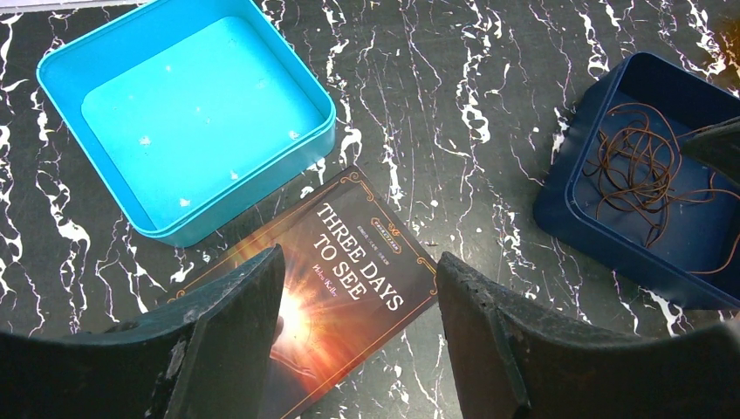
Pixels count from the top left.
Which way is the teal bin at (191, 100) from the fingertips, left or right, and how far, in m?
For the teal bin at (191, 100): 0.164 meters left.
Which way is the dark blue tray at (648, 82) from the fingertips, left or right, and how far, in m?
For the dark blue tray at (648, 82): 0.289 meters right.
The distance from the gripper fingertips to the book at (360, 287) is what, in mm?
Estimated at 180 millimeters.
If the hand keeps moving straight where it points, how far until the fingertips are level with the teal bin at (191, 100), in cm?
23.4 centimeters along the approach axis.
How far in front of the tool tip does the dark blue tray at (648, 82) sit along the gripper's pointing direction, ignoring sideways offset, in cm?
Roughly 25.8 centimeters ahead of the tips.
